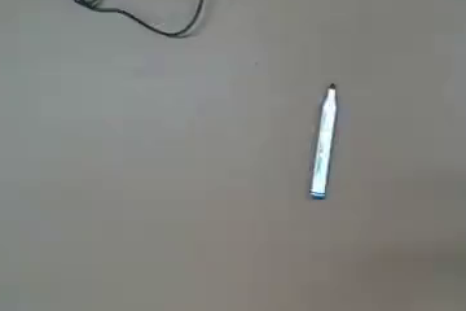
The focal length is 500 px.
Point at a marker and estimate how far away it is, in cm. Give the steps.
Location: (330, 103)
Endpoints: (317, 197), (332, 85)
Span in pixels = sqrt((332 - 317)**2 + (197 - 85)**2) = 113 px
Real span ~ 13.4 cm
Depth = focal length * real span / span in pixels = 500 * 13.4 / 113 = 59.3 cm
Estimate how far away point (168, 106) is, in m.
0.610
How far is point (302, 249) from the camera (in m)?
0.627
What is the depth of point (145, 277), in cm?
64.2
